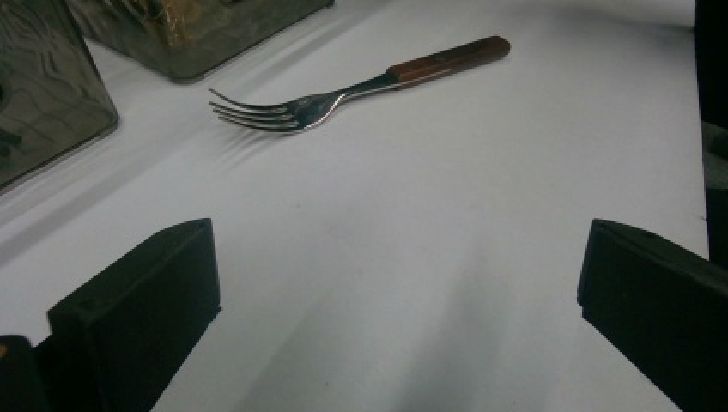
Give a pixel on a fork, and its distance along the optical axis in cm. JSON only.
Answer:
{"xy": [344, 88], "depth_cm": 21.7}

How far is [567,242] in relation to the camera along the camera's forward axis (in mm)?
161

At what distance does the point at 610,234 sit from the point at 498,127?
0.145 m

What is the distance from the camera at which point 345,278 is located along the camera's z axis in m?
0.139

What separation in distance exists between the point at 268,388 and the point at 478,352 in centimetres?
6.9

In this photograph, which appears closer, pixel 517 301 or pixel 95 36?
pixel 517 301

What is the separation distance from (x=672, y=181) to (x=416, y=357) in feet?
0.572

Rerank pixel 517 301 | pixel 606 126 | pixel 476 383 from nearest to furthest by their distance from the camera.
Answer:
pixel 476 383 < pixel 517 301 < pixel 606 126

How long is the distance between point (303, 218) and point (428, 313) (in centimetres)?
6.2

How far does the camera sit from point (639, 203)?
0.182 m

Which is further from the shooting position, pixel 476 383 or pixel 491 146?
pixel 491 146

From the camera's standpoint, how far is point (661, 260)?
0.066 m

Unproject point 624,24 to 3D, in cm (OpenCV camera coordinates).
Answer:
(22.7, -15.9, 32.3)

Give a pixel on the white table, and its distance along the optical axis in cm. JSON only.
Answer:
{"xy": [430, 213], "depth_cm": 16.4}

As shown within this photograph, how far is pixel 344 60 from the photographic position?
0.772 ft

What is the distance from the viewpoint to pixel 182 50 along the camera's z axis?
0.621ft

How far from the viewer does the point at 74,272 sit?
12.9 cm

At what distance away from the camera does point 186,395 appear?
0.109 m

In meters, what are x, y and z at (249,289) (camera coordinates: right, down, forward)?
(-0.041, 0.030, 0.132)
